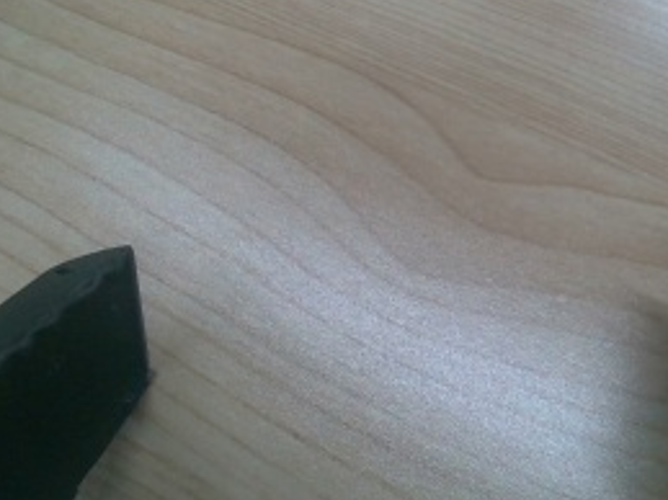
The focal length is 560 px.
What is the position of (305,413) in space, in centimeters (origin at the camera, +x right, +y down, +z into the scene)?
(-0.5, 2.8, 9.6)

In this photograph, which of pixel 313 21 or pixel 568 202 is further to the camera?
pixel 313 21

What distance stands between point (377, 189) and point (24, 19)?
98 millimetres

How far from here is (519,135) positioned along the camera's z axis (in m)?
0.12

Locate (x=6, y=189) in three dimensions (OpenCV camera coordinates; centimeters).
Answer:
(-6.6, -1.2, 11.7)

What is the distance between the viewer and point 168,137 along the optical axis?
121 millimetres

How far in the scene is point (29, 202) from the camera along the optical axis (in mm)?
116

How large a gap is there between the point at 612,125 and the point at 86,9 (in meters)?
0.13

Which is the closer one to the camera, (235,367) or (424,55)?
(235,367)

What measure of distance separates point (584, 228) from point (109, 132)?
0.328ft

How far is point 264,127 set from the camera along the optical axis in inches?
4.74

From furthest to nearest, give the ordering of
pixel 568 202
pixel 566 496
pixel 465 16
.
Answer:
pixel 465 16, pixel 568 202, pixel 566 496

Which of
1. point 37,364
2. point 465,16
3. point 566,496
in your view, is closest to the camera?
point 37,364

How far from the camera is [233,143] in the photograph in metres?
0.12

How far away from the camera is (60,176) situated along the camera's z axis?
0.387 ft

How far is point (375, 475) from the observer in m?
0.09

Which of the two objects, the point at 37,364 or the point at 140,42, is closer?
the point at 37,364

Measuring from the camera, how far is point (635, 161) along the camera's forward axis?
11.2 cm

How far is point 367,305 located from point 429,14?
0.07 m

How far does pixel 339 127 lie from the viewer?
0.12 meters

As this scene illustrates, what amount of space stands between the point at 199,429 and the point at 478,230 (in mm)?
62

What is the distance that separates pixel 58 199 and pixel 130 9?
53mm

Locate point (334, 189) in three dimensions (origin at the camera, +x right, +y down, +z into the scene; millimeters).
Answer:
(0, -12, 113)
